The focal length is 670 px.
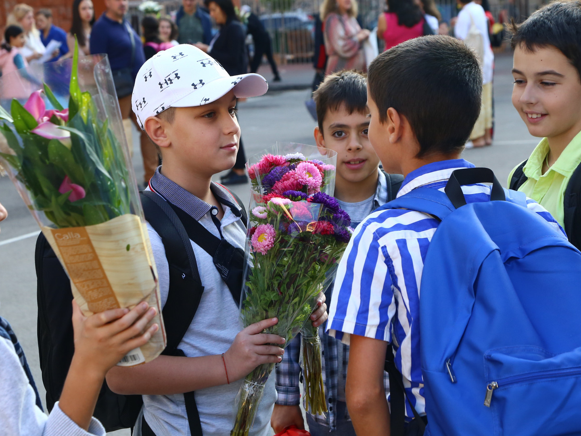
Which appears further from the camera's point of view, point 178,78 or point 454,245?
point 178,78

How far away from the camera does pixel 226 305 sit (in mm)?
2075

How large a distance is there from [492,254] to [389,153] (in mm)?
485

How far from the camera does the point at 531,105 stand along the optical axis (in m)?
2.41

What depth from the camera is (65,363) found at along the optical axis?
7.00 ft

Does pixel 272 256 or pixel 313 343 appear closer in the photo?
pixel 272 256

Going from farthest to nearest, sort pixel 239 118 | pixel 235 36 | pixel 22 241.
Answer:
pixel 239 118
pixel 235 36
pixel 22 241

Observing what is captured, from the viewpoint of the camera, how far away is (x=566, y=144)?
95.5 inches

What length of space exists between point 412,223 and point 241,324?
71 centimetres

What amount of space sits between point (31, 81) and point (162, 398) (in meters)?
1.09

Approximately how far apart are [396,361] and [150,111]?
1089mm

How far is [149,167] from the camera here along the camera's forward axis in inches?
324

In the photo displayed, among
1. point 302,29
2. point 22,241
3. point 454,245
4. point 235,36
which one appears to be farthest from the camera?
point 302,29

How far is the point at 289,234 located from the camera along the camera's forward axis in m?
1.88

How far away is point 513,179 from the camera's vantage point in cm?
273

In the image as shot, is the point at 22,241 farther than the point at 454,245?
Yes

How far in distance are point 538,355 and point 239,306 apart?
94 cm

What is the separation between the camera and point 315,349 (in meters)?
2.27

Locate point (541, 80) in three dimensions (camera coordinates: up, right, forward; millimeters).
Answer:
(501, 914, 2412)

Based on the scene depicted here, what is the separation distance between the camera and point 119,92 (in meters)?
7.81

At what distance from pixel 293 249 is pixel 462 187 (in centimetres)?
50

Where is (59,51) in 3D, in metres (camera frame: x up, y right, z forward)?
(2.94, -4.07, 11.76)

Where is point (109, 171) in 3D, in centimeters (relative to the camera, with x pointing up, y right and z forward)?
(10, -37, 138)
